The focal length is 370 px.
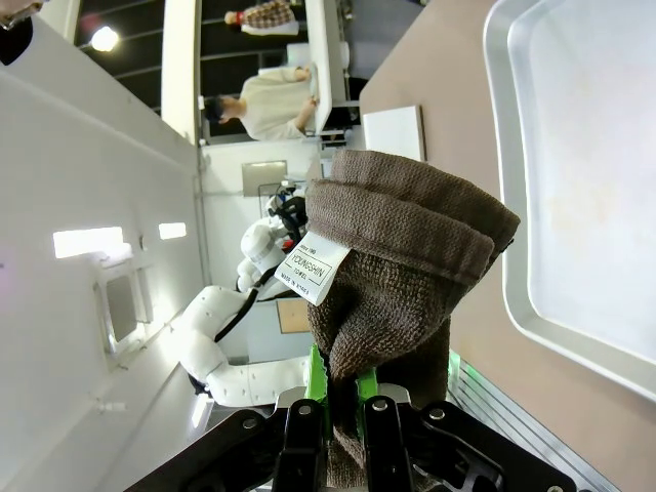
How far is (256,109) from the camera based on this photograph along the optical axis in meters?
2.290

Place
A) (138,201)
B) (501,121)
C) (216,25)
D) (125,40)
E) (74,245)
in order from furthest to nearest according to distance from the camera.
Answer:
(216,25) > (125,40) > (138,201) > (74,245) > (501,121)

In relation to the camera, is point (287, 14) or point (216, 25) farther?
point (216, 25)

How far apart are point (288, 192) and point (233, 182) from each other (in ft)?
16.001

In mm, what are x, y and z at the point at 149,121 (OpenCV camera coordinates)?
(-2106, -1559, 3870)

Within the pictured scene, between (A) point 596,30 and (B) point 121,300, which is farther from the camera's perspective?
(B) point 121,300

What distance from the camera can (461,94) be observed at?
0.479m

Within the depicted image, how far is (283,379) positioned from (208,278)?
525.0cm

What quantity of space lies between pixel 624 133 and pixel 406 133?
441 millimetres

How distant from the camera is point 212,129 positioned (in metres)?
5.632

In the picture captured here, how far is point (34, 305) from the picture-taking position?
1.684 meters

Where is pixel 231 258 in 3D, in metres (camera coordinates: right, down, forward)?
(-1.540, 0.075, 5.809)

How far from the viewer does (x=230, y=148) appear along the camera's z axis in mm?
5698

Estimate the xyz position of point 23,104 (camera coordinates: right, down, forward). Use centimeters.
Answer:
(-186.4, -91.6, 159.4)

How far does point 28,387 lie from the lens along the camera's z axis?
1.462 metres

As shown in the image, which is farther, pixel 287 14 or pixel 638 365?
pixel 287 14

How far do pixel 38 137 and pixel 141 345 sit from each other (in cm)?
206.6

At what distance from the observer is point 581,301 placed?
0.293 m

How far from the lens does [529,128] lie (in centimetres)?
34.2

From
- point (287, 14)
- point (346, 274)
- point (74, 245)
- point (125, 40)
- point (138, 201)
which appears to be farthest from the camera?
point (125, 40)

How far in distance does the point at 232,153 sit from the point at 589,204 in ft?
19.439

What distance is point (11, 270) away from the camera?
59.94 inches

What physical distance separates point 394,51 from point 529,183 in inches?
20.32
